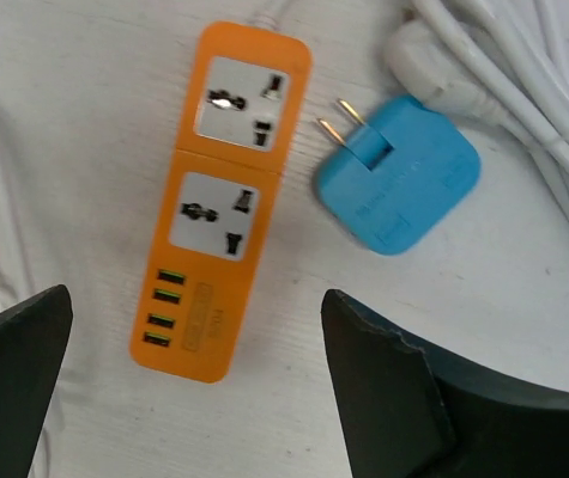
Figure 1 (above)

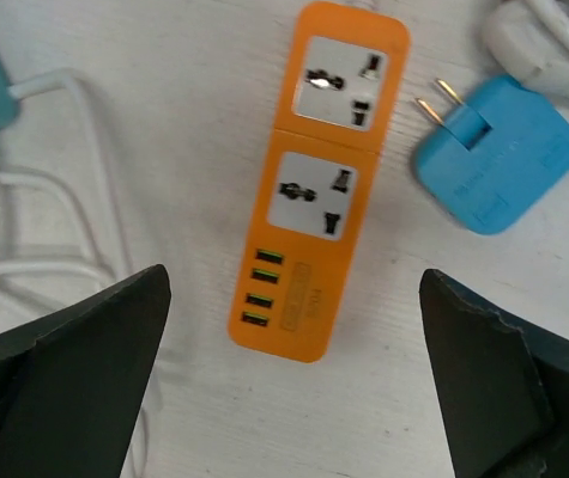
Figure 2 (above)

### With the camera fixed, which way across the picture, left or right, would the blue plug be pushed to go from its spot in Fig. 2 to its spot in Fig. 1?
Left.

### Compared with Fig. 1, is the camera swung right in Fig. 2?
No.

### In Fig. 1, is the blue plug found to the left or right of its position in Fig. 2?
Left.

